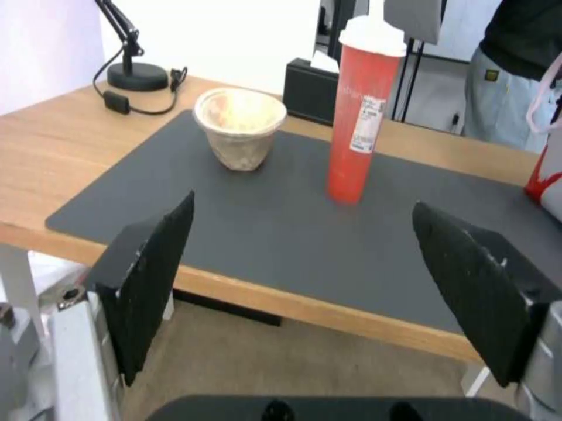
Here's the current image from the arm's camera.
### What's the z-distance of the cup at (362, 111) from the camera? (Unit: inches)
14.9 inches

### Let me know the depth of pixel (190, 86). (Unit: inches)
31.8 inches

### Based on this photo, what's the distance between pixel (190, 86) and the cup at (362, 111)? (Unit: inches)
23.1 inches

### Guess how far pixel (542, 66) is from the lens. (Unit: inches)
40.8 inches

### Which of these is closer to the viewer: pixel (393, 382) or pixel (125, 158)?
Pixel (125, 158)

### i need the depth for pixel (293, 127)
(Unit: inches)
26.8 inches

